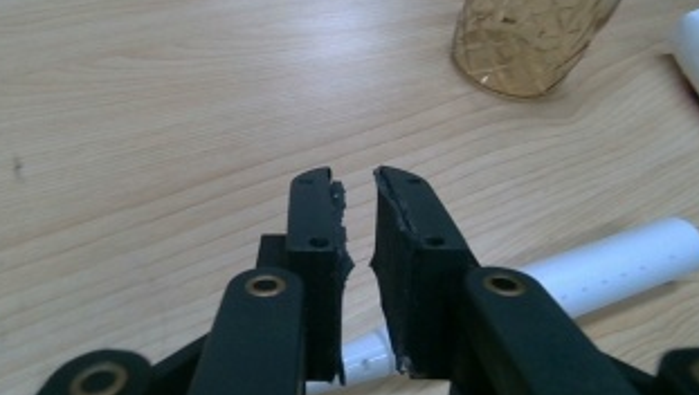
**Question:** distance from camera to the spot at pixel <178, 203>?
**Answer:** 21.3 cm

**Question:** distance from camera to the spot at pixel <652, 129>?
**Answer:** 29.8 cm

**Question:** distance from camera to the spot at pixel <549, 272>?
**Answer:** 20.5 cm

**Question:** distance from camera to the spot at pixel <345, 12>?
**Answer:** 32.1 cm

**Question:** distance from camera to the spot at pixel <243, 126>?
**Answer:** 24.6 cm

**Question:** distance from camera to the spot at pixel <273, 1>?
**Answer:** 31.6 cm

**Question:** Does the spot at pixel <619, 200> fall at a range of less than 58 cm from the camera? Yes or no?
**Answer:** Yes

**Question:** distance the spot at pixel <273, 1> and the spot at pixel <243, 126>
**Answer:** 11.8 cm

